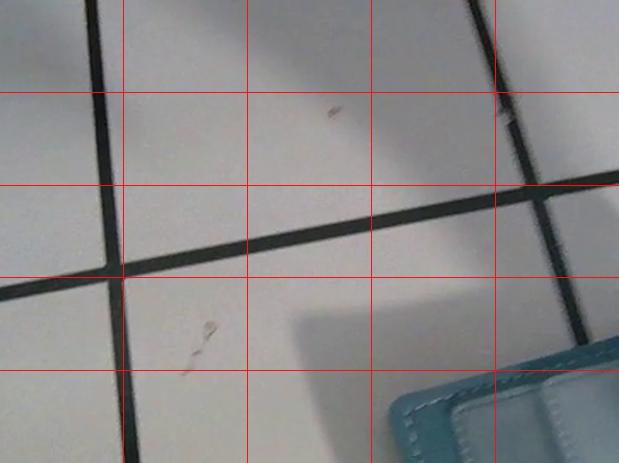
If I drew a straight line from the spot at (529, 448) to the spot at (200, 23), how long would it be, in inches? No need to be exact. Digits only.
5
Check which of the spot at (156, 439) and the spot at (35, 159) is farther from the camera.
spot at (35, 159)
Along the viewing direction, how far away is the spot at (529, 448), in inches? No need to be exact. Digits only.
5
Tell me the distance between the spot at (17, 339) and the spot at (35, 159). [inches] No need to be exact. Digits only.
2
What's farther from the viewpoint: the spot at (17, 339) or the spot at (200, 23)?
spot at (200, 23)
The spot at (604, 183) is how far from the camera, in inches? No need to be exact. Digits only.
6
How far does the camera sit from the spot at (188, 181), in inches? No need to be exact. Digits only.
7
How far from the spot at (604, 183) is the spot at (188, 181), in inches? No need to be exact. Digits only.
4
